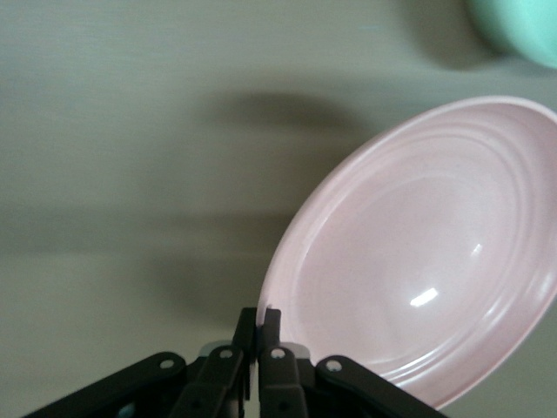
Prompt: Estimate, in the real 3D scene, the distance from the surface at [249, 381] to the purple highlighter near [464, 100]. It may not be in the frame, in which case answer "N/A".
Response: N/A

